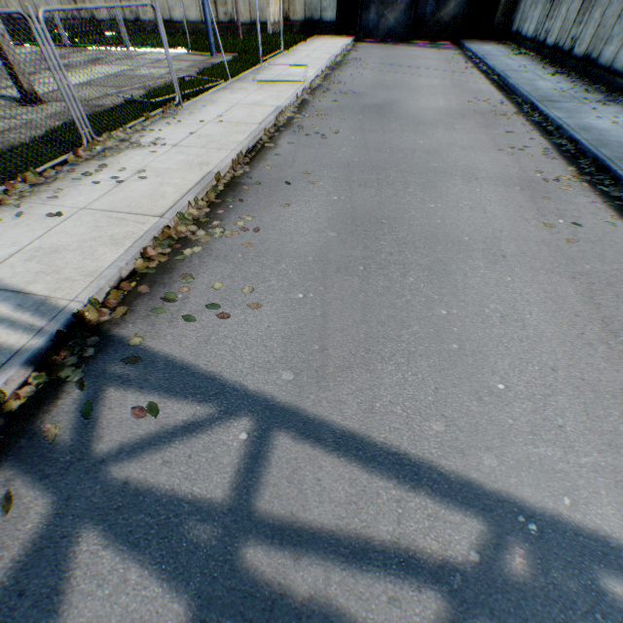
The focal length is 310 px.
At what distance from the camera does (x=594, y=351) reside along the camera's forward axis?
3260mm

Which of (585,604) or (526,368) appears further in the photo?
(526,368)

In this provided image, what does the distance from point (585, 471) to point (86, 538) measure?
3.71 meters

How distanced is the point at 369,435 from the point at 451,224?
3.86m

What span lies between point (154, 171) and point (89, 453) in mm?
5228

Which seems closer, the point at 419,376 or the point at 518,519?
the point at 518,519

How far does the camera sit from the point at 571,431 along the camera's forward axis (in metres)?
2.66

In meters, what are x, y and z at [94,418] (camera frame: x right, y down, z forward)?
(-1.89, 0.93, 2.72)

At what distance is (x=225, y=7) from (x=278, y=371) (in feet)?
95.3

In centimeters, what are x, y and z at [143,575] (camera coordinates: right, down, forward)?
(-107, 169, 199)

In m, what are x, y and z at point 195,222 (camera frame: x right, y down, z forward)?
(-1.87, -1.43, 5.02)

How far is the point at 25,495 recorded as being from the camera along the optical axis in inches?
90.5

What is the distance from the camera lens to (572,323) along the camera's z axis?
354cm

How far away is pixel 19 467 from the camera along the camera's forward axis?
2434mm

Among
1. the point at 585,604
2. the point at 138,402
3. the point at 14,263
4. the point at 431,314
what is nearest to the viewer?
the point at 585,604

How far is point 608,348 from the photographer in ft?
10.8

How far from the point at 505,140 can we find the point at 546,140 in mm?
1055

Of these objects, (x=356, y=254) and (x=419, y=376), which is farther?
(x=356, y=254)

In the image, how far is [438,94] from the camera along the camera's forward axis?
11.4 meters

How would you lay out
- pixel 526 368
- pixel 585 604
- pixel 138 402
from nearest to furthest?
pixel 585 604, pixel 138 402, pixel 526 368

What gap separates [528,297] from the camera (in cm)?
384

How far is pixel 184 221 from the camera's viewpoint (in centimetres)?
498

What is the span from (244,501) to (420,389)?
5.81ft
